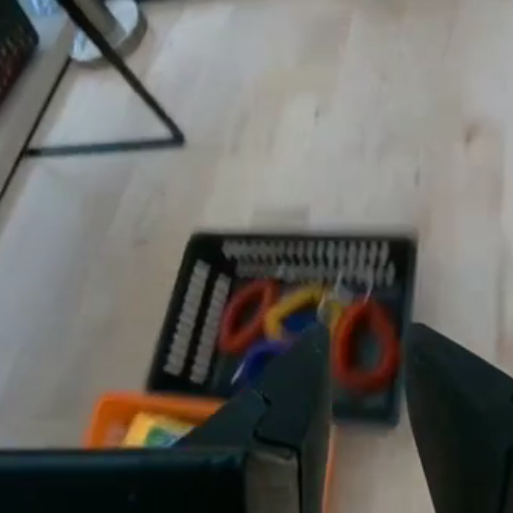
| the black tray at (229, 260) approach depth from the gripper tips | 0.233 metres |
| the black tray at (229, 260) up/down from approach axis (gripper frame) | Down: 0.070 metres |
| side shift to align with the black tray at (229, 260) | Left: 0.073 metres |
